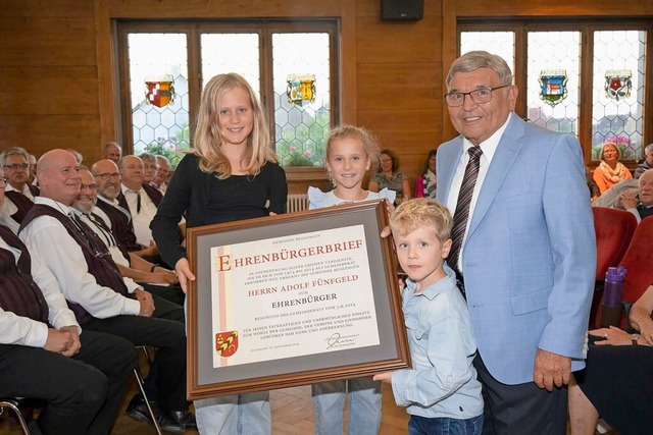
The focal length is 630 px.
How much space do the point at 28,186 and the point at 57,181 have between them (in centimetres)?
218

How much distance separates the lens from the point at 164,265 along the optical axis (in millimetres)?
5109

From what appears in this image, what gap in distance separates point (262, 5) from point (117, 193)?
436 cm

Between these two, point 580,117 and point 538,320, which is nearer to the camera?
point 538,320

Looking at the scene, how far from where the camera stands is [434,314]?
1745 millimetres

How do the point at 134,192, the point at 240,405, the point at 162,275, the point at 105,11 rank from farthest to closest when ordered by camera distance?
the point at 105,11, the point at 134,192, the point at 162,275, the point at 240,405

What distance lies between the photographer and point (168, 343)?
11.1 ft

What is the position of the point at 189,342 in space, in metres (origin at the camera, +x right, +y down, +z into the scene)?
(-0.41, 0.38, 1.89)

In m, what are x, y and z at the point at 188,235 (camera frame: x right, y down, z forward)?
(-0.45, 0.06, 2.03)

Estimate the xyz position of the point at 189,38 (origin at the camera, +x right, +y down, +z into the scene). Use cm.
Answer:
(-189, -247, 866)

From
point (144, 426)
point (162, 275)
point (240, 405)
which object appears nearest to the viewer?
point (240, 405)

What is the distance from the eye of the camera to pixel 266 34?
871 centimetres

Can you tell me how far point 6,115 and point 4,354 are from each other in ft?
22.0

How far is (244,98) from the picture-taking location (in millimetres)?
2158

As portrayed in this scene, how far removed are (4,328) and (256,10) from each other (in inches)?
265

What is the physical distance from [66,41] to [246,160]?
23.5ft

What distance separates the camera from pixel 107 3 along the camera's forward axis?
325 inches

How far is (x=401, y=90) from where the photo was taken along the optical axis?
8719mm

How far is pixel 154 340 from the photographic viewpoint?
3.35 metres

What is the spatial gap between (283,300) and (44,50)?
778 centimetres

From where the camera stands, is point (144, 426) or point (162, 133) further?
point (162, 133)

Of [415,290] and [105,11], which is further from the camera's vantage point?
[105,11]

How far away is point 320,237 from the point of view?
1.94 m
